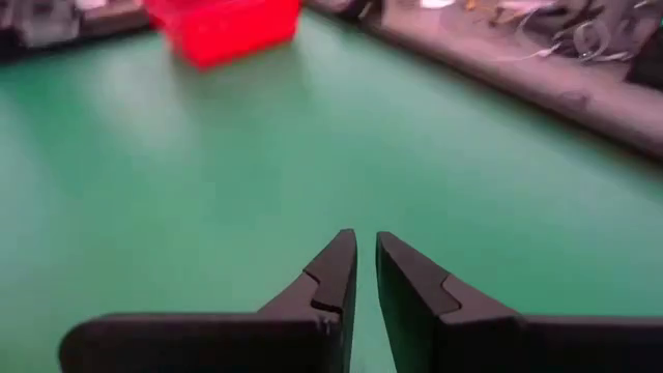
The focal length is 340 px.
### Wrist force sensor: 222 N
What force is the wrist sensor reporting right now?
The wrist force sensor is reading 222 N.

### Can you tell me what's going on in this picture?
A dark two-fingered gripper hovers over a mostly bare green surface, with a red container and some blurry clutter, including what looks like cables, in the background.

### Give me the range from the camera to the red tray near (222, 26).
0.350 metres.

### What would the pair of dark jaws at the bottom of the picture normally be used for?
Gripping and picking things up

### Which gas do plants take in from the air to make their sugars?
Carbon dioxide

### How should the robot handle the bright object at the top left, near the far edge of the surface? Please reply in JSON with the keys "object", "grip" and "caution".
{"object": "red container", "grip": "pinch one side wall or the rim", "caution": "keep it level in case something is inside"}

